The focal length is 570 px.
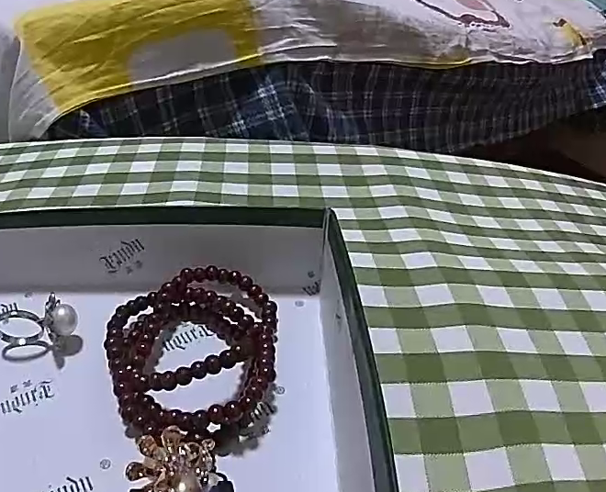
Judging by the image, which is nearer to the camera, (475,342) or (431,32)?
(475,342)

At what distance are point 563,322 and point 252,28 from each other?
1.279 feet

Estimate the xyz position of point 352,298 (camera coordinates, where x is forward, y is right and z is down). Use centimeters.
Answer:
(16.5, 1.4, 1.5)

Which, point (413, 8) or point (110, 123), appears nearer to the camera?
point (110, 123)

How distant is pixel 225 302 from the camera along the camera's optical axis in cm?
19.4

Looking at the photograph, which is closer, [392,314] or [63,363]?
[63,363]

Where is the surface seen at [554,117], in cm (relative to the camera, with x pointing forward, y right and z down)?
(104.9, 51.5, -27.9)

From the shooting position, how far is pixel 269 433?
160mm

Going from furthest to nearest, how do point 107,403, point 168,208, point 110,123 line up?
point 110,123, point 168,208, point 107,403

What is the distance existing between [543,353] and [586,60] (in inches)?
42.01

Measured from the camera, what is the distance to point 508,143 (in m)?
0.966

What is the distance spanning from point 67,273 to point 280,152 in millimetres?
196

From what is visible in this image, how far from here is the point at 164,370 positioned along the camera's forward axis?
6.94 inches

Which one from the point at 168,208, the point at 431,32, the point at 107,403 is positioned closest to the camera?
the point at 107,403

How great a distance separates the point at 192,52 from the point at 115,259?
32.1 cm

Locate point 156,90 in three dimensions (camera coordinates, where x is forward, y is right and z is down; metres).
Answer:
(0.458, -0.118, -0.136)

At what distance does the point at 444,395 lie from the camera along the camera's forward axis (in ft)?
0.605

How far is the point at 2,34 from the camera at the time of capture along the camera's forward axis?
1.245 ft

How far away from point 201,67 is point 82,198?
22.3 centimetres

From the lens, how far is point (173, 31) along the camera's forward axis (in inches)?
17.88

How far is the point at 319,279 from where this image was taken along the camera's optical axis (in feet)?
0.698

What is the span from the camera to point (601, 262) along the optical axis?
279 mm

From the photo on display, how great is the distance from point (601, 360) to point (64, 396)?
208mm
